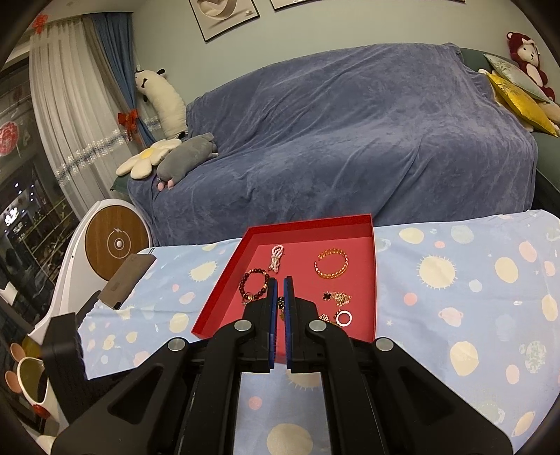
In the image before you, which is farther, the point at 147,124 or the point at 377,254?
the point at 147,124

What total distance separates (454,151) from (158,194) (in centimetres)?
150.5

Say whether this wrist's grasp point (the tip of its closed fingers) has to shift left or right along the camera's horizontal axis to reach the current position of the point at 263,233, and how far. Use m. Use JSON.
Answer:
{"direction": "left", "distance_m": 0.035}

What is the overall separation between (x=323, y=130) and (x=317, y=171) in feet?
1.116

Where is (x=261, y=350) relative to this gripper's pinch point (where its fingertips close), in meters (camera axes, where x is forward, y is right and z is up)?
(-0.057, -0.008, -0.010)

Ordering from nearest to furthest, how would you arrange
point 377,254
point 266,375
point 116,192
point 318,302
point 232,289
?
point 266,375
point 318,302
point 377,254
point 232,289
point 116,192

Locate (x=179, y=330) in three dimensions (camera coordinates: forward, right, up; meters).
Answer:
(0.326, -0.181, -0.187)

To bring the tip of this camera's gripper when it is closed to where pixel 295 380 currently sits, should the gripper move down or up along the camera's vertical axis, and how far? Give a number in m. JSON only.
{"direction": "down", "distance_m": 0.150}

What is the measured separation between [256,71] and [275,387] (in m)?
1.617

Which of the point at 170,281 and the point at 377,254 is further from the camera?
the point at 170,281

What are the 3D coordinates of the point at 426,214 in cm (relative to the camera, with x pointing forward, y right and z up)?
(67.4, 55.0, 4.7)

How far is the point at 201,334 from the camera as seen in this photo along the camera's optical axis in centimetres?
27.5

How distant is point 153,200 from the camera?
115.0 cm

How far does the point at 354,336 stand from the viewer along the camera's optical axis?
23.6cm

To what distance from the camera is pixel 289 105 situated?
3.448 ft

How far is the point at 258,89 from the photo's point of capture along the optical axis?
3.930ft

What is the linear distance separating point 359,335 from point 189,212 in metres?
1.020

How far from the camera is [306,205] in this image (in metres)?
0.841

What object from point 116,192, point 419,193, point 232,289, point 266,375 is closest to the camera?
point 266,375

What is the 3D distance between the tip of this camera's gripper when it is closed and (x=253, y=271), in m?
0.271

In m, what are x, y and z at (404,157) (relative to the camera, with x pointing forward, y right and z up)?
(0.651, 0.443, 0.249)

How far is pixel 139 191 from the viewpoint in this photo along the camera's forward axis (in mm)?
1122

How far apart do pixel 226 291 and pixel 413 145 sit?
77.7 cm

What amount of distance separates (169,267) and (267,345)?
19.76 inches

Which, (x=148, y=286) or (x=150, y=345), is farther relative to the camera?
(x=148, y=286)

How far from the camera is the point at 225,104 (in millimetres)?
1316

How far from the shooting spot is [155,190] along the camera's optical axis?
3.808 feet
